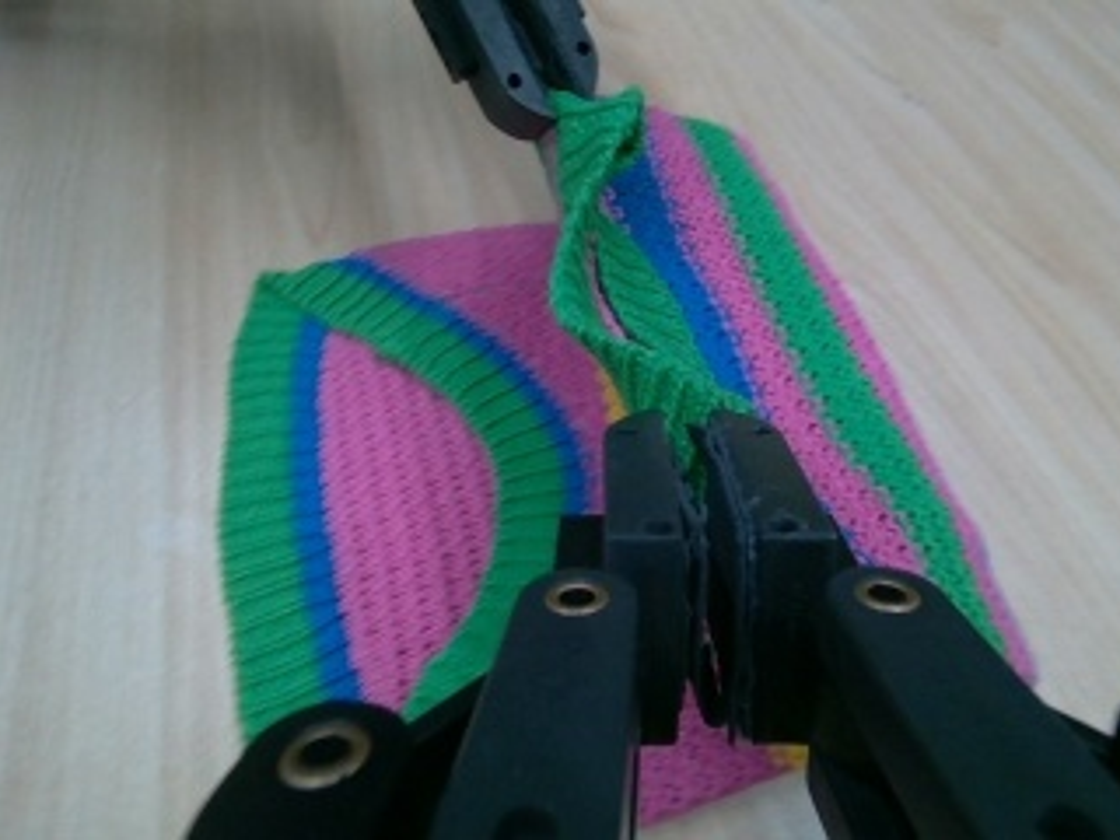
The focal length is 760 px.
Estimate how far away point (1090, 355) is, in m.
0.23
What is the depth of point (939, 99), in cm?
30.6
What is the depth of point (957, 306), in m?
0.24
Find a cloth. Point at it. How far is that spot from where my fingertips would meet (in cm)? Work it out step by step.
Where the fingertips would meet: pixel (685, 464), depth ≈ 11.2 cm
Cloth: pixel (449, 355), depth ≈ 20.6 cm
Ahead = object depth − fingertip depth = 20.6 − 11.2 = 9.4 cm
Right of the fingertips ≈ -5.6 cm
Down from the fingertips ≈ -2.4 cm
Distance = √(ahead² + right² + down²) = √(9.4² + (-5.6)² + (-2.4)²) = 11.2 cm
